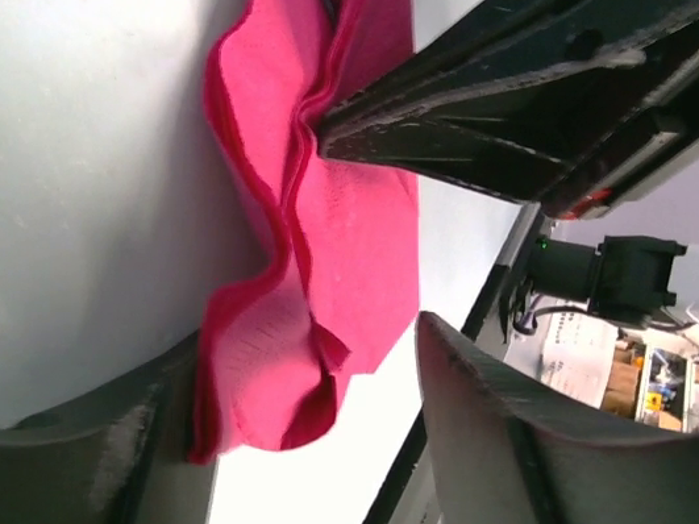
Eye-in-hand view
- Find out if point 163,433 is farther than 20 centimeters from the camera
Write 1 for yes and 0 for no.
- 0
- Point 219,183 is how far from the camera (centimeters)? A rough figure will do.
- 14 centimeters.
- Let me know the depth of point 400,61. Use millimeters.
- 179 millimeters.
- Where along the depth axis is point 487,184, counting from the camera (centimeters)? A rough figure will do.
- 19 centimeters.
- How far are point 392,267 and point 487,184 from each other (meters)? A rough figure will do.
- 0.05 meters.
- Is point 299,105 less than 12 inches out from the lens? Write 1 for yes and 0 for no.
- 1
